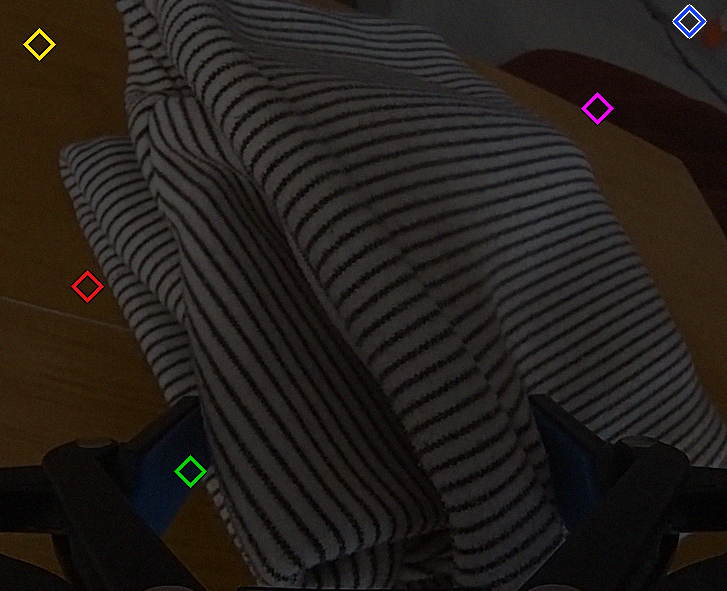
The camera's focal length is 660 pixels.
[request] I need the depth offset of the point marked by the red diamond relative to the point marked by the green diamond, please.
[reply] Approx. 6.3 cm
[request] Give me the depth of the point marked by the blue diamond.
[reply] Approx. 121.7 cm
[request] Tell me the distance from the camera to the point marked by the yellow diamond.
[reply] Approx. 22.8 cm
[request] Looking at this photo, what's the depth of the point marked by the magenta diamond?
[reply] Approx. 64.3 cm
